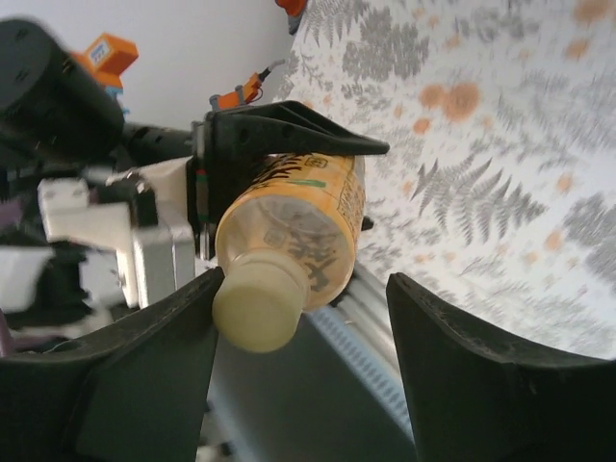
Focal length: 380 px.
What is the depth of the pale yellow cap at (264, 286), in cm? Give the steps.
True size ≈ 3.4 cm
Opposite edges: (242, 347), (278, 252)
Apparent size = √((278 - 242)² + (347 - 252)²) = 102 px
Depth = focal length × true size / apparent size = 380 × 3.4 / 102 = 12.7 cm
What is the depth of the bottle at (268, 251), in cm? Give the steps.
True size ≈ 6.2 cm
Opposite edges: (215, 248), (355, 257)
Apparent size = √((355 - 215)² + (257 - 248)²) = 140 px
Depth = focal length × true size / apparent size = 380 × 6.2 / 140 = 16.8 cm
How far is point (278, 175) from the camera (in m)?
0.180
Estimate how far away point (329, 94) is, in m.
0.619
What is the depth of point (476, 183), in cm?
43.9
